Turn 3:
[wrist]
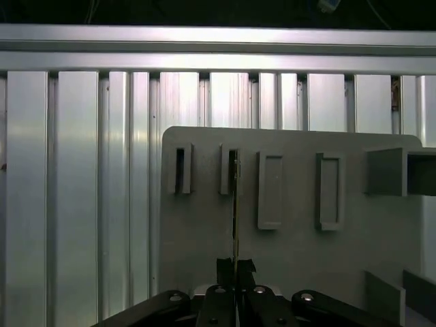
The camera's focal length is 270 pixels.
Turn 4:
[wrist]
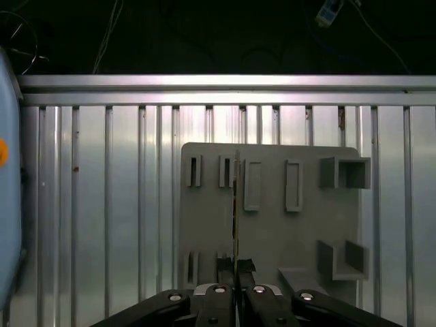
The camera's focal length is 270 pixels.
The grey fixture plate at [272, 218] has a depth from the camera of 30.8 cm.
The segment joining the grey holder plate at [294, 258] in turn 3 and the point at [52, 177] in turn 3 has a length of 19.9 cm.
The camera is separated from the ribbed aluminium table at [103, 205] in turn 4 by 31.4 cm.
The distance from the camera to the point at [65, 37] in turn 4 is 115.8 cm.
